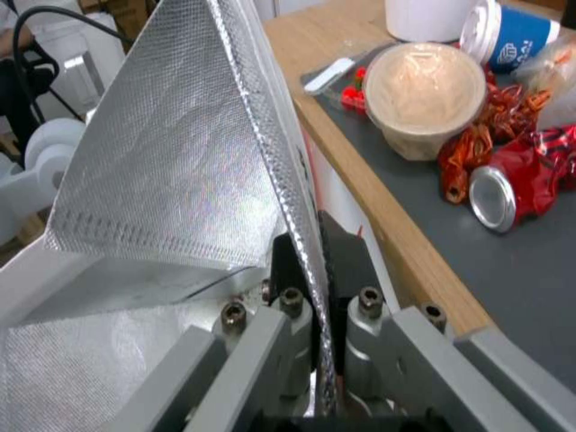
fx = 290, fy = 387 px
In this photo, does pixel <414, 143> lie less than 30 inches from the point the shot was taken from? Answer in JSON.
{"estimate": true}
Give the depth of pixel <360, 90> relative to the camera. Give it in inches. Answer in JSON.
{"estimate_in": 19.7}
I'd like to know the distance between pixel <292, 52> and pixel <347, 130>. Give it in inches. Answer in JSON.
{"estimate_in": 11.8}
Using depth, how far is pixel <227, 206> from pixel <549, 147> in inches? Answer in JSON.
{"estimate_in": 13.7}
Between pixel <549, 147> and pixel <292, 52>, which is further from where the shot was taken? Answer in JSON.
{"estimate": "pixel <292, 52>"}
